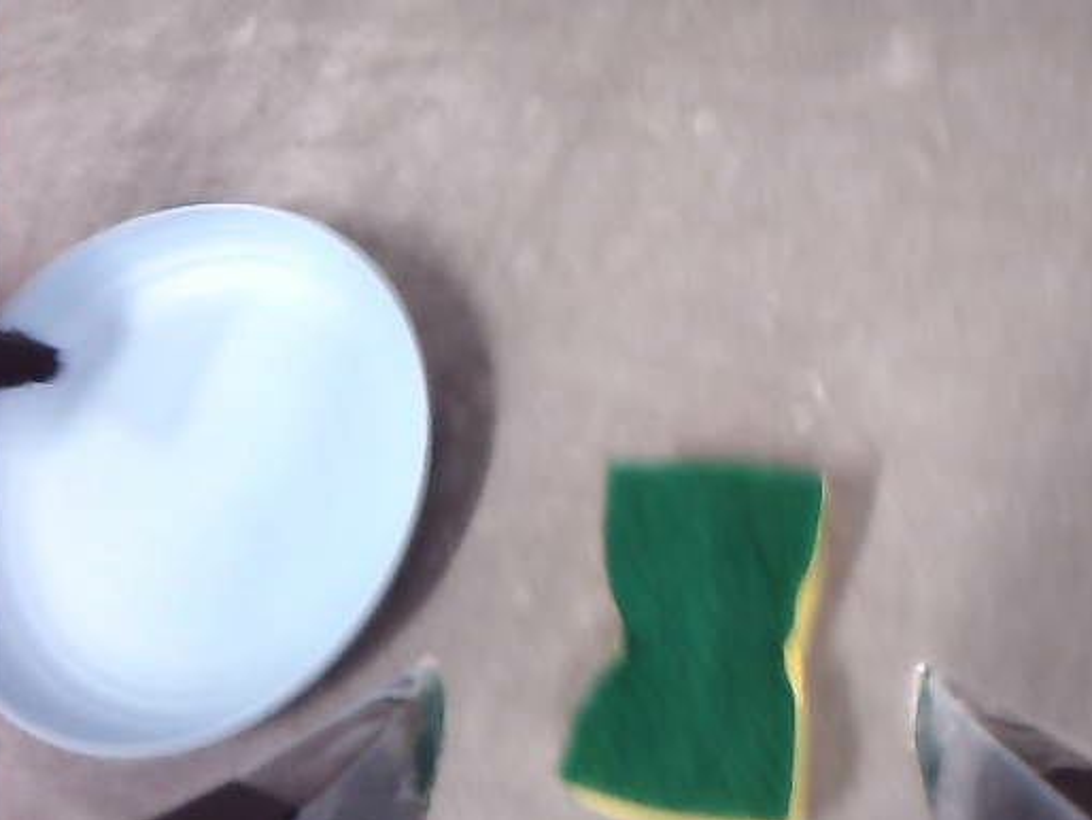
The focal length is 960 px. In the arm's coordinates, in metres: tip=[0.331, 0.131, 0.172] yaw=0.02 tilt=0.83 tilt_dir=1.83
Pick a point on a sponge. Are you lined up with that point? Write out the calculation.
Sponge: at (691, 727)
Where the gripper would land if it went straight down: (802, 812)
Offset right in the image: about -0.029 m
Offset up in the image: about 0.022 m
Image right, in the arm's axes = (cos(yaw), sin(yaw)) = (cos(0.02), sin(0.02)) = (1.000, 0.020)
Image up, in the arm's axes = (-sin(yaw), cos(yaw)) = (-0.020, 1.000)
Move = offset right * image right + offset up * image up = -0.029 * (1.000, 0.020) + 0.022 * (-0.020, 1.000) = (-0.029, 0.021) m
Target = tip + move = (0.331, 0.131) + (-0.029, 0.021) = (0.302, 0.152) m
Distance to move = sqrt((-0.029)^2 + 0.021^2) = 0.036 m
Lined up (within 0.02 m)? 0.036 >= 0.02, so no
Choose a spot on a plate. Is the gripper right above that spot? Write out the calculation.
Plate: at (205, 498)
Where the gripper would land if it went straight down: (802, 812)
Offset right in the image: about -0.227 m
Offset up in the image: about 0.123 m
Image right, in the arm's axes = (cos(yaw), sin(yaw)) = (cos(0.02), sin(0.02)) = (1.000, 0.020)
Image up, in the arm's axes = (-sin(yaw), cos(yaw)) = (-0.020, 1.000)
Move = offset right * image right + offset up * image up = -0.227 * (1.000, 0.020) + 0.123 * (-0.020, 1.000) = (-0.229, 0.118) m
Target = tip + move = (0.331, 0.131) + (-0.229, 0.118) = (0.102, 0.249) m
Distance to move = sqrt((-0.229)^2 + 0.118^2) = 0.258 m
Lined up (within 0.02 m)? 0.258 >= 0.02, so no
